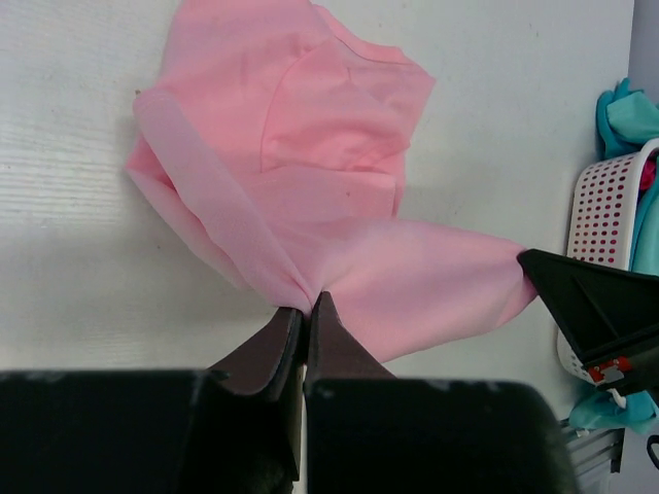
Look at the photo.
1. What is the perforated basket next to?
The basket is next to the white table.
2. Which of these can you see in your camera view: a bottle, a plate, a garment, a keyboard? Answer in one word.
Garment
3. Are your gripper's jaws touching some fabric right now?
Yes, they are.
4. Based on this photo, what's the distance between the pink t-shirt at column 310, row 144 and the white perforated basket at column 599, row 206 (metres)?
0.422
